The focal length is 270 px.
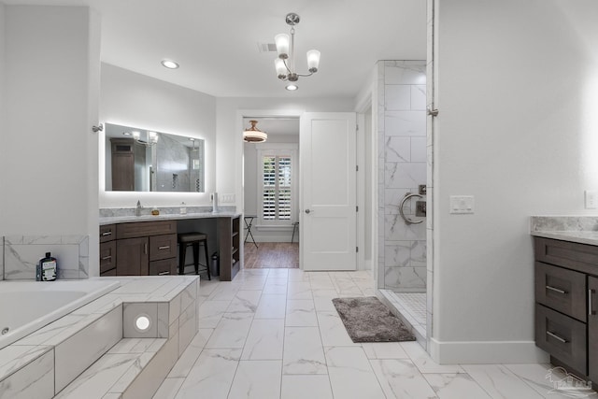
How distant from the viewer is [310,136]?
389cm

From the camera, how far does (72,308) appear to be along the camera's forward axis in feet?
4.82

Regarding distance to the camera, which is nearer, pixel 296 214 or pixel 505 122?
pixel 505 122

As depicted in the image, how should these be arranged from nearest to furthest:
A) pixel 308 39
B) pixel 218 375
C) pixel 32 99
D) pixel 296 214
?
1. pixel 218 375
2. pixel 32 99
3. pixel 308 39
4. pixel 296 214

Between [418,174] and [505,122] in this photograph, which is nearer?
[505,122]

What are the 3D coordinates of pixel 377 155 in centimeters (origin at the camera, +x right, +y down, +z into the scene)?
(89, -49, 299)

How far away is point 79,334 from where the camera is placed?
128cm

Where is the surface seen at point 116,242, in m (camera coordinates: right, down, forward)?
(-1.76, 0.42, 2.57)

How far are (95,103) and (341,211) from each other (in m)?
3.03

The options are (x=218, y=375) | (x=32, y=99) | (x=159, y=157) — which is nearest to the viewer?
(x=218, y=375)

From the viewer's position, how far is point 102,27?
2.37 meters

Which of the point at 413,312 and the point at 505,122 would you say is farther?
the point at 413,312

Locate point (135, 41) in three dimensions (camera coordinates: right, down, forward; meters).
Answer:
(-1.59, -1.54, 2.59)

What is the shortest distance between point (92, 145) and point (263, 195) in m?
4.42

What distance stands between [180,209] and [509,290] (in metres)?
3.57

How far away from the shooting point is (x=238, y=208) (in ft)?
13.0

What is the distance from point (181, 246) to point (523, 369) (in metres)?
3.42

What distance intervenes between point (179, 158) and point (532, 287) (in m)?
3.90

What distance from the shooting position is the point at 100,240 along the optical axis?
93.8 inches

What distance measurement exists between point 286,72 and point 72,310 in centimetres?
215

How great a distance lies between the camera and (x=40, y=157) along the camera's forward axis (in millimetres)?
2043

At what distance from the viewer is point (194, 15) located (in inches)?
87.7

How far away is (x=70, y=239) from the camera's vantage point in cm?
206
